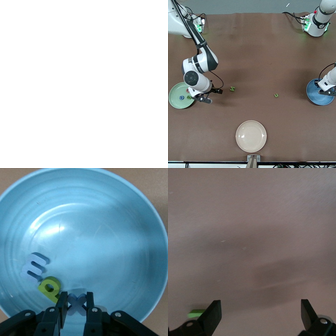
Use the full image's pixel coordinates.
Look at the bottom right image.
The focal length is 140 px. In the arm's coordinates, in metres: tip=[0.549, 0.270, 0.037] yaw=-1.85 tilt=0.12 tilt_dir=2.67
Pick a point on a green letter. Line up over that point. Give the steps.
Green letter: at (196, 312)
Spot straight below the gripper: (263, 285)
Offset right in the image: about -0.105 m
Offset up in the image: about -0.043 m
Image right, in the arm's axes = (cos(yaw), sin(yaw)) = (cos(-1.85), sin(-1.85)) = (-0.276, -0.961)
Image up, in the arm's axes = (-sin(yaw), cos(yaw)) = (0.961, -0.276)
Move = offset right * image right + offset up * image up = -0.105 * (-0.276, -0.961) + (-0.043) * (0.961, -0.276) = (-0.012, 0.113) m
New position = tip + move = (0.549, 0.270) + (-0.012, 0.113) = (0.537, 0.383) m
Length of the move = sqrt((-0.012)^2 + 0.113^2) = 0.114 m
Lined up before moving (within 0.02 m)? 0.114 >= 0.02, so no
